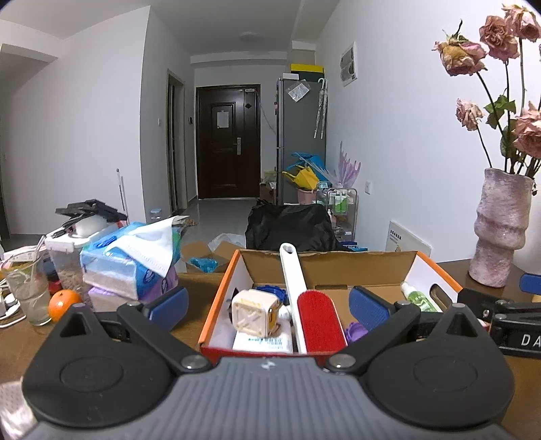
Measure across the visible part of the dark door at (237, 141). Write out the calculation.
Actual span ≈ 115.0 cm
Opposite edges: (196, 142), (260, 141)
Apparent span = √((260 - 196)² + (142 - 141)²) = 64 px
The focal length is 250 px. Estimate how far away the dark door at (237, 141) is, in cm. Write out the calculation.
Distance from the camera = focal length × actual span / apparent span = 250 × 115.0 / 64 = 449.2 cm
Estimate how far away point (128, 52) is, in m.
1.881
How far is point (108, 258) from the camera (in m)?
0.264
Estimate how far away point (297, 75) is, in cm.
253.6
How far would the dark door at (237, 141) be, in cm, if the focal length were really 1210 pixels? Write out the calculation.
Distance from the camera = focal length × actual span / apparent span = 1210 × 115.0 / 64 = 2174.2 cm
